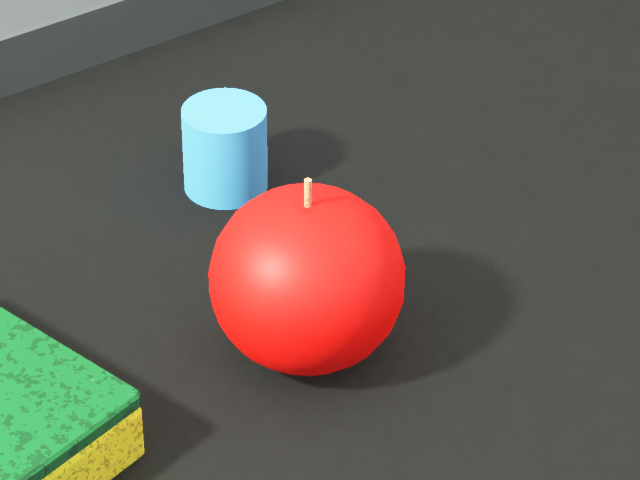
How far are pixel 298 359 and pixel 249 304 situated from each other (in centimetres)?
2.5

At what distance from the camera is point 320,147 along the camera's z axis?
682 mm

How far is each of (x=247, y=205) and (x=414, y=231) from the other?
0.331 feet

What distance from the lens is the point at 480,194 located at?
2.153 ft

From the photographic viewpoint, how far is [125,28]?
0.731 metres

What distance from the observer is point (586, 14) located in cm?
77.2

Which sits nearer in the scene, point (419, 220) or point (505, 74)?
point (419, 220)

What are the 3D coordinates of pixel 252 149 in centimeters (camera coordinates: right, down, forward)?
(-2.6, -3.4, 63.5)

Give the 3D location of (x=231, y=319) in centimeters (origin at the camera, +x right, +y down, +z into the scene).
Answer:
(-2.9, 2.6, 54.5)

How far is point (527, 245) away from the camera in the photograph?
63.0cm

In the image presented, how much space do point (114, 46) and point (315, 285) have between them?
0.242 meters

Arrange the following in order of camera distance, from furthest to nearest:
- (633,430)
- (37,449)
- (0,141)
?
(0,141) → (633,430) → (37,449)

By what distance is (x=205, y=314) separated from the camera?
0.595 m

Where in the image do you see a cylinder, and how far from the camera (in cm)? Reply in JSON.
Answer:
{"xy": [224, 147], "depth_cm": 62.9}

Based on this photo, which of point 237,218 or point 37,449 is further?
point 237,218

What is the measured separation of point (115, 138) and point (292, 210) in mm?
164

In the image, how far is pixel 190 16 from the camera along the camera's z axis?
75.0cm

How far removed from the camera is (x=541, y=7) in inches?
30.60
